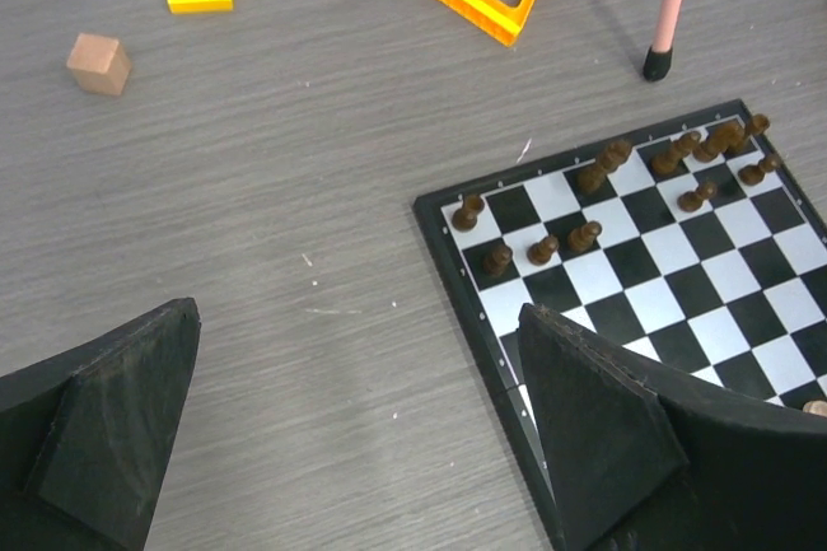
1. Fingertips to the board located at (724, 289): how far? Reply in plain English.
Straight-line range from the fingertips to the board located at (724, 289): 33.7 cm.
